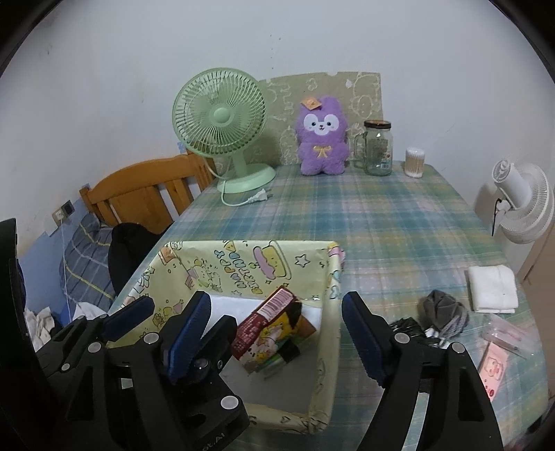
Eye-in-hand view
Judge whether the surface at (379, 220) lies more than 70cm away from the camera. no
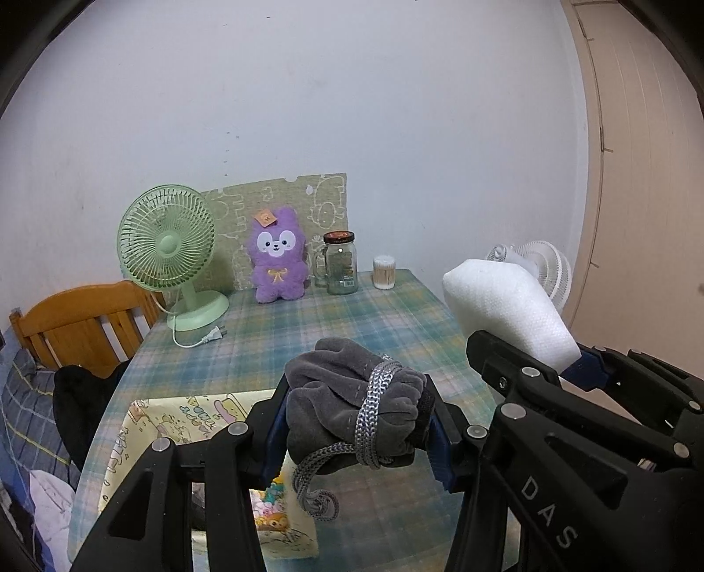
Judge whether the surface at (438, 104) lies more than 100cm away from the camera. no
